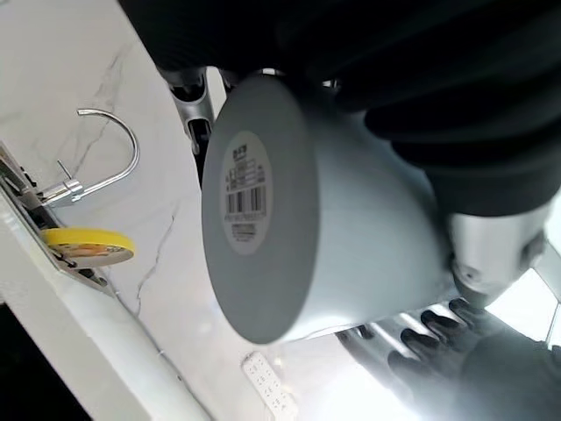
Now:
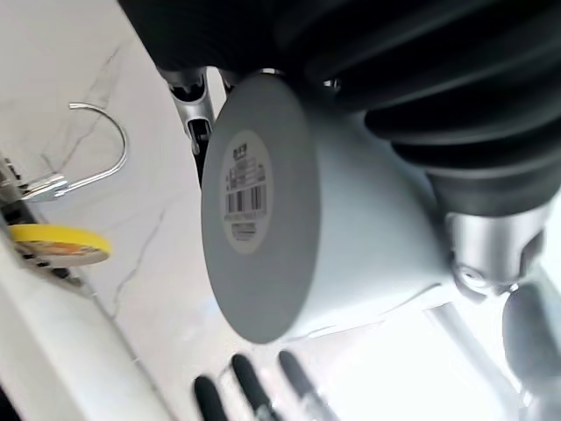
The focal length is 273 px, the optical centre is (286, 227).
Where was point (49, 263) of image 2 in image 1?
[76, 264]
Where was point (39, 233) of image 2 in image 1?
[67, 236]
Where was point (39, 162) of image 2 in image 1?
[53, 169]
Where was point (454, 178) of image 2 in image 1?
on the gripper
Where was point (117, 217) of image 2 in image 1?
[132, 218]
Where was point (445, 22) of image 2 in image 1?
on the gripper
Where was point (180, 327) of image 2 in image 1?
[199, 321]
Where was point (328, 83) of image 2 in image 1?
on the gripper
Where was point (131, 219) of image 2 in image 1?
[146, 220]
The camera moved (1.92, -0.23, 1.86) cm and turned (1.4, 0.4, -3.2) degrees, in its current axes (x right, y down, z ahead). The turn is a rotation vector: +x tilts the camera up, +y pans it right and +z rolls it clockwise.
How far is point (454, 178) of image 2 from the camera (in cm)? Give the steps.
Match in image 1: it moves with the camera, so can't triangulate
Depth by eye ≈ 5.9 cm
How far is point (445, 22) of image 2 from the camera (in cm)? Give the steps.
Match in image 1: it moves with the camera, so can't triangulate
Depth by eye ≈ 4.0 cm
